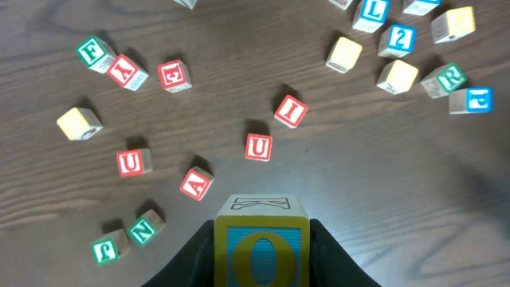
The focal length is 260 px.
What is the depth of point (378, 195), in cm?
34.8
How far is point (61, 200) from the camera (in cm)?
35.0
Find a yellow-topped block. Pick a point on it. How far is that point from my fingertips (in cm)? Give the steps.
Where the fingertips would meet: pixel (254, 235), depth ~ 9.5 cm
Yellow-topped block: pixel (344, 55), depth ~ 31.1 cm
Ahead = object depth - fingertip depth = 31.1 - 9.5 = 21.6 cm
Right of the fingertips ~ 10.6 cm
Down from the fingertips ~ -14.0 cm
Straight-line distance = sqrt(ahead**2 + right**2 + down**2) = sqrt(21.6**2 + 10.6**2 + (-14.0)**2) = 27.8 cm
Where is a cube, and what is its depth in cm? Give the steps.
Location: (260, 222)
Edge pixels: (213, 240), (309, 240)
Size in pixels = 309 - 213 = 96 px
Actual size ~ 2.9 cm
Depth = focal length * actual size / size in pixels = 260 * 2.9 / 96 = 7.9 cm
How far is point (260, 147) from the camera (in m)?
0.32
